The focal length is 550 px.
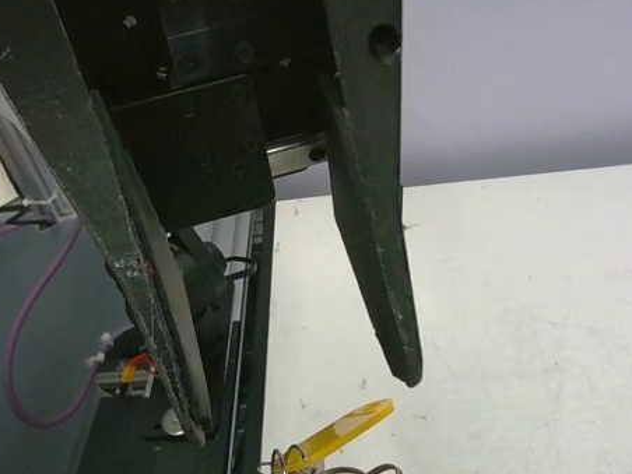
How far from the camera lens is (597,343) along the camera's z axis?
0.509 m

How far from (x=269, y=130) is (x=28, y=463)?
1.527 feet

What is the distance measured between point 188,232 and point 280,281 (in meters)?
0.178

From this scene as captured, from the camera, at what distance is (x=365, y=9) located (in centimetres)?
12.3

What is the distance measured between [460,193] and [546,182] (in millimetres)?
106

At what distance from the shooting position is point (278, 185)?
76.4 centimetres

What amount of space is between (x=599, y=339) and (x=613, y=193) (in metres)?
0.233

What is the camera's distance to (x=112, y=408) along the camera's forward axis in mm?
508

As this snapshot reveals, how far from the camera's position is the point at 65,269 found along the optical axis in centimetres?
67.8

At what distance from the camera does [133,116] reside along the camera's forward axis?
0.141 metres

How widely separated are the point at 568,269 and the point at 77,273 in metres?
0.566

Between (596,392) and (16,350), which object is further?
(16,350)

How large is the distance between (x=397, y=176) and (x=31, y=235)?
739mm

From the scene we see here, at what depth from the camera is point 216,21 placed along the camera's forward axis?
133 millimetres

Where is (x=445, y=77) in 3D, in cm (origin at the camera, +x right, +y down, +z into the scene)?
(15.5, -19.1, 67.4)

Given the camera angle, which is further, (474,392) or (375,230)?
(474,392)

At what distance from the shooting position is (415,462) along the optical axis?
441mm

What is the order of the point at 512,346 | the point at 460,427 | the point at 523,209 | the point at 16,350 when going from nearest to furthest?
the point at 460,427
the point at 512,346
the point at 16,350
the point at 523,209

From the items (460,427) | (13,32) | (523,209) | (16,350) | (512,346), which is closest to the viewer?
(13,32)

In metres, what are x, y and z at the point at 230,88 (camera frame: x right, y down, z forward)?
(-0.023, -0.039, 0.144)

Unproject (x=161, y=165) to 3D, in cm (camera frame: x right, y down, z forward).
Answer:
(-4.3, -2.0, 15.0)

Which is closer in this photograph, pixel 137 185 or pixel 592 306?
pixel 137 185

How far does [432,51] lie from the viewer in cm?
65.3
